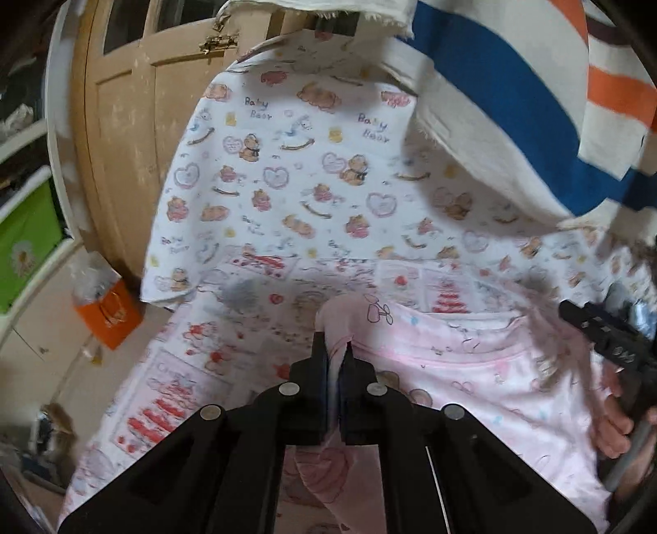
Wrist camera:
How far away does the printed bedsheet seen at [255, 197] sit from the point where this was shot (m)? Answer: 0.314
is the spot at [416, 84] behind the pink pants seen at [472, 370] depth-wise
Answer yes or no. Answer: yes
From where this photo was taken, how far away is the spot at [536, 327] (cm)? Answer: 19.4
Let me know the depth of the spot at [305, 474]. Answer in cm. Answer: 9.5
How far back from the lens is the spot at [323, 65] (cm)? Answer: 20.9
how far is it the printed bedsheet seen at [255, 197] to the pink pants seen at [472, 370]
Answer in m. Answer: 0.310
